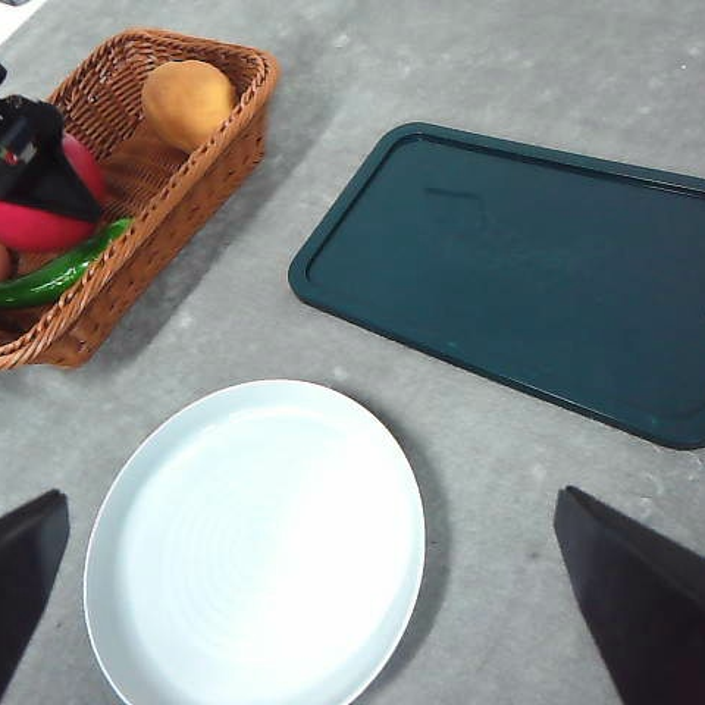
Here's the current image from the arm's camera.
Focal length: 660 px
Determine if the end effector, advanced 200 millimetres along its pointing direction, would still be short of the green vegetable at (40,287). yep
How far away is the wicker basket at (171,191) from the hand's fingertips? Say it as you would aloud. three hundred fifty millimetres
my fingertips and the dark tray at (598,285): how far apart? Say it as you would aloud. three hundred one millimetres
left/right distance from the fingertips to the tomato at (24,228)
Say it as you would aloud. left: one hundred ninety-eight millimetres
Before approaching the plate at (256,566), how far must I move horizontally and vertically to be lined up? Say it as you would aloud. left: twenty-nine millimetres, down: one hundred fifty-eight millimetres
